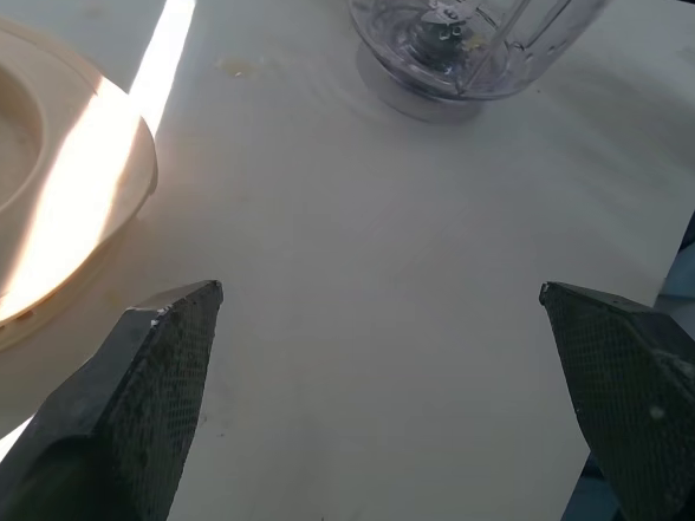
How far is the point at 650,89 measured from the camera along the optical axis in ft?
1.073

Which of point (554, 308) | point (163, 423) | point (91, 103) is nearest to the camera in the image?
point (163, 423)

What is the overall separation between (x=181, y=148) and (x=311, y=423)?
11.8 cm

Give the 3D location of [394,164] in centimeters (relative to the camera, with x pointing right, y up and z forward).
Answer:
(2.1, 4.4, 21.5)

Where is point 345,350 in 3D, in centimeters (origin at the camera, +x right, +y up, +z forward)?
(-0.1, -3.1, 16.2)

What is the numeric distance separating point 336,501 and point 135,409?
0.095 meters

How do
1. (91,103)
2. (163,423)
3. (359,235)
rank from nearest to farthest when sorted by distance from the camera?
1. (163,423)
2. (91,103)
3. (359,235)

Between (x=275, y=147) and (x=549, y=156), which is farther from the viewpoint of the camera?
(x=549, y=156)

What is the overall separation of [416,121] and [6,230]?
180 mm

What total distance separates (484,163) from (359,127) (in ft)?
0.211

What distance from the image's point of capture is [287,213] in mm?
184

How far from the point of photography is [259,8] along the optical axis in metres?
0.243

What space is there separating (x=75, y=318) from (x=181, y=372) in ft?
0.280

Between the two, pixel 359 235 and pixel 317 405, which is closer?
pixel 317 405

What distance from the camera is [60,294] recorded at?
5.50 inches

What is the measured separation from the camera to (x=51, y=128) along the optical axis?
0.457 ft

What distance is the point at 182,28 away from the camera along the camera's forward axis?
0.721ft

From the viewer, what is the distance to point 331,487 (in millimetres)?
138

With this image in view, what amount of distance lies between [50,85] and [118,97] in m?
0.021

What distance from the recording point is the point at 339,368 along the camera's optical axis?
15.8 cm

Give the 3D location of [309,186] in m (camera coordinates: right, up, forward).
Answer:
(-0.016, 0.031, 0.195)

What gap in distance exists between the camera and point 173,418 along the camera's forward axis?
0.235 feet

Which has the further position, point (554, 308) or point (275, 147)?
point (275, 147)
